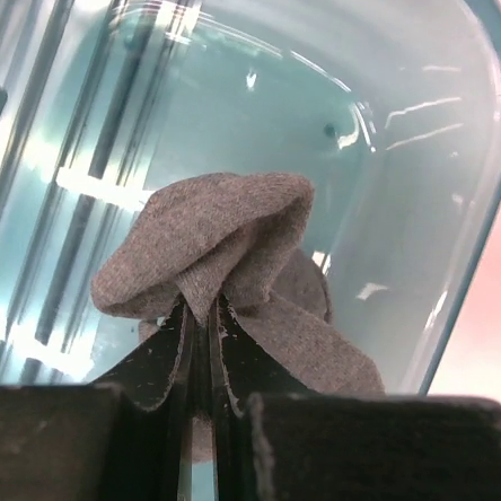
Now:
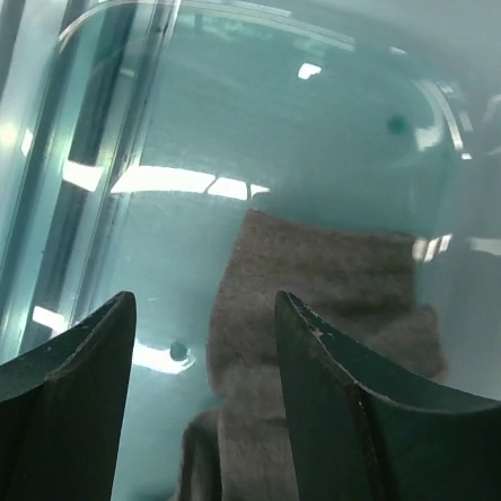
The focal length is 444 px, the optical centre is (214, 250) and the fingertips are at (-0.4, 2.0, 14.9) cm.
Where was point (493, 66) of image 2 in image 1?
[391, 92]
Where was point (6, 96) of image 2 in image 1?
[39, 112]
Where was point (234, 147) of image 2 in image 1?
[216, 152]
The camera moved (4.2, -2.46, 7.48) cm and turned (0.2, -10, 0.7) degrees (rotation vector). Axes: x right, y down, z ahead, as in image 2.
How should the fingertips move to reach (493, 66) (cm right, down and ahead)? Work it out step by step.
Same point in image 1: (391, 92)
Lens distortion: small
With the camera's turn undone = (391, 92) rotated by (-0.2, 10, -0.7) degrees = (486, 77)
Disparity in y = 77 - 66 = 11 px
Pixels from centre = 77 - 250 = -173 px
Depth = (focal length * move down - pixels from centre * move ahead) / disparity = (444 * (-2.46) - (-173) * 7.48) / 11 = (-1092.24 - (-1294.04)) / 11 = 201.8 / 11 = 18.3 cm
Right of the camera: about 11.7 cm
Down from the camera: about -7.8 cm
Offset = (right, down, depth) - fingertips = (11.7, -7.8, 18.3) - (-0.4, 2.0, 14.9) = (12.1, -9.8, 3.4) cm
Between the fingers? no
